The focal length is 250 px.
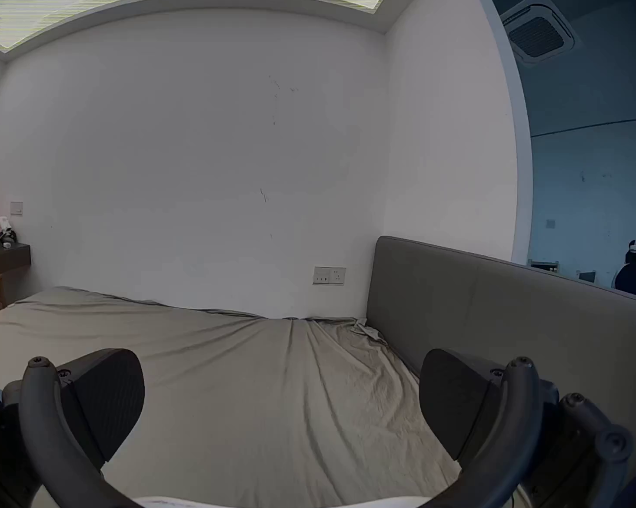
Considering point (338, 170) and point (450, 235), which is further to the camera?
point (338, 170)

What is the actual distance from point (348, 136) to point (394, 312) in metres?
0.944

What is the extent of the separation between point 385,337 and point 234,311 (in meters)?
0.802

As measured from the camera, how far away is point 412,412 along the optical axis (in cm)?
67.1

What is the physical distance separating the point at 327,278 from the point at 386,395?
73.3 cm

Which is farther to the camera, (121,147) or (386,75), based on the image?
(386,75)

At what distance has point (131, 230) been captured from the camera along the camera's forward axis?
106.7 cm

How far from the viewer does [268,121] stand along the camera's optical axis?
114.9 centimetres

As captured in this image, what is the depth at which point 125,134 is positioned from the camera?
95.9 cm

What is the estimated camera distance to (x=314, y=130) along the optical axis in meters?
1.215

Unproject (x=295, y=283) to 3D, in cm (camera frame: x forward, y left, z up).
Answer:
(133.6, 11.8, -16.2)

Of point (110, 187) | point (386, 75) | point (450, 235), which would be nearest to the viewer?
point (450, 235)

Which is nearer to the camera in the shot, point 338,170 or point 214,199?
point 214,199

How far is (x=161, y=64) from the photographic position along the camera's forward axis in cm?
92.4

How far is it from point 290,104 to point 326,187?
49.4 centimetres

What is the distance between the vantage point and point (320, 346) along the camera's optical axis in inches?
42.14

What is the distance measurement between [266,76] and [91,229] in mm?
1335

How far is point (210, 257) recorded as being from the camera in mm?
1202

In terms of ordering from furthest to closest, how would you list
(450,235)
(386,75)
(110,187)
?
1. (386,75)
2. (110,187)
3. (450,235)

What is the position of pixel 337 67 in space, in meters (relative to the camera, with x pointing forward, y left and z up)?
(1.178, -0.155, 1.084)

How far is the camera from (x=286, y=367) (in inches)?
34.68

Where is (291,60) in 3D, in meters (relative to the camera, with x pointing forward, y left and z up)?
(1.109, 0.113, 1.093)

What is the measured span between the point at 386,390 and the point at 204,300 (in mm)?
994
